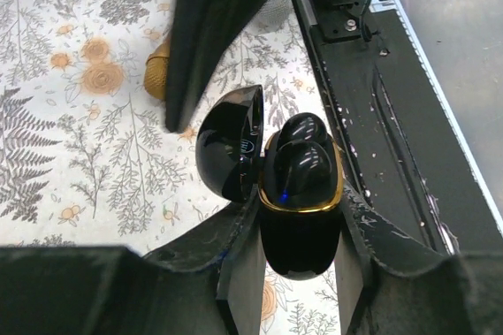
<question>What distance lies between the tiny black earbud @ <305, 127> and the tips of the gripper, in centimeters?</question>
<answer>Around 4.1cm, I'd say.</answer>
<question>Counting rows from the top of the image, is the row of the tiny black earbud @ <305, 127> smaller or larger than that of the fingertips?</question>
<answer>The row number is smaller for the tiny black earbud @ <305, 127>.</answer>
